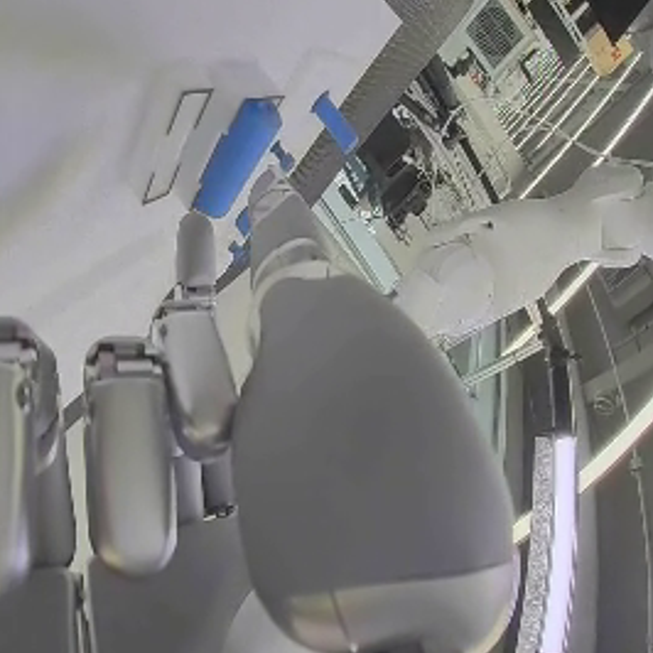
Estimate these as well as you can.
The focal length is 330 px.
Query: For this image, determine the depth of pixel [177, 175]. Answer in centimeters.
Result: Roughly 14.5 cm.
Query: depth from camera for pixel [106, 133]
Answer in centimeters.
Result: Roughly 9.8 cm.
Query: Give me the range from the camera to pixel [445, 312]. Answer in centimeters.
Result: Roughly 34.5 cm.
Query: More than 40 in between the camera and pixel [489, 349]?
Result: Yes.
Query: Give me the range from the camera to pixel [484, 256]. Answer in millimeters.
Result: Roughly 363 mm.
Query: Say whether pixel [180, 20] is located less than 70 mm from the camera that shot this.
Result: No.
